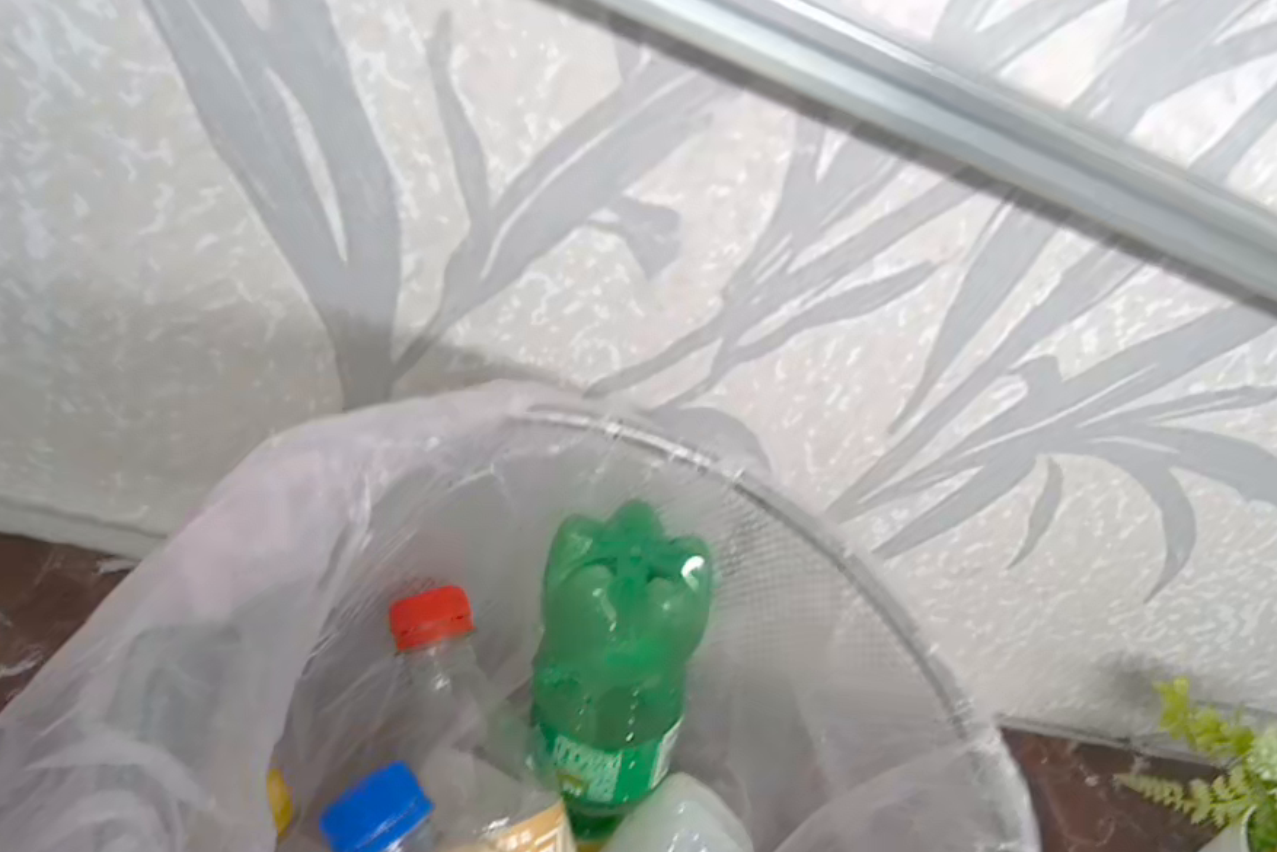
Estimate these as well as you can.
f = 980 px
Question: Any upturned green bottle in view?
Answer: yes

